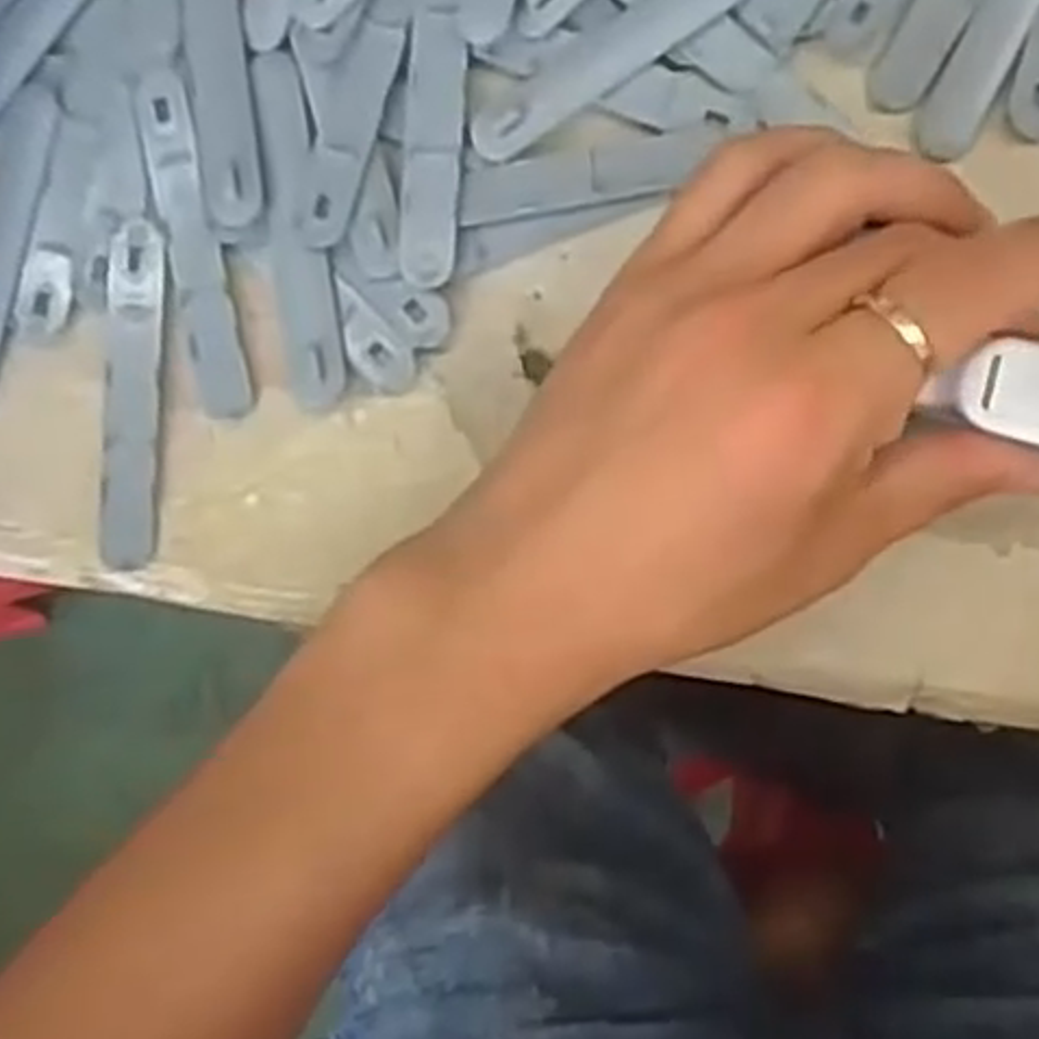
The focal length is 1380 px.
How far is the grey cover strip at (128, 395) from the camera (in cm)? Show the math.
Endpoints: (137, 217), (128, 571)
Physical size ≈ 9.8 cm
Size in the image = √((137 - 128)² + (571 - 217)²) = 354 px
Depth = focal length × physical size / size in the image = 1380 × 9.8 / 354 = 38.2 cm
